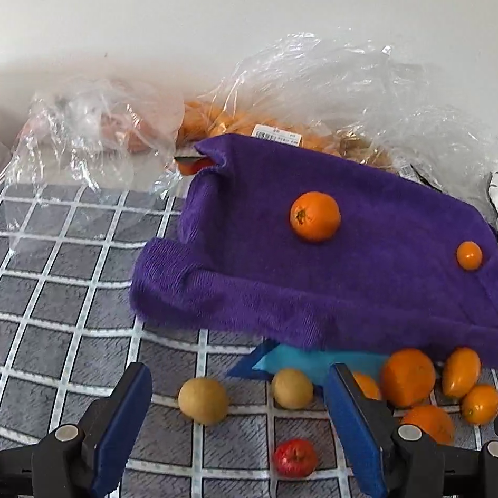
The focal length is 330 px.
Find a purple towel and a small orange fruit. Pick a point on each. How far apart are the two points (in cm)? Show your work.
Purple towel: pixel (385, 286), depth ≈ 25.4 cm
Small orange fruit: pixel (315, 214), depth ≈ 24.7 cm
Offset in the image plane ≈ 8.5 cm
Depth offset = 25.4 - 24.7 = 0.7 cm
Distance = √(offset in the image plane² + depth offset²) = √(8.5² + 0.7²) = 8.5 cm
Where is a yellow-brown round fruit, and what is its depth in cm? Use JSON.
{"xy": [203, 401], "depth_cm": 15.9}
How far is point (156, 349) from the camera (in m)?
0.189
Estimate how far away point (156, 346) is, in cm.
19.0
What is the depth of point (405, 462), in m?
0.064
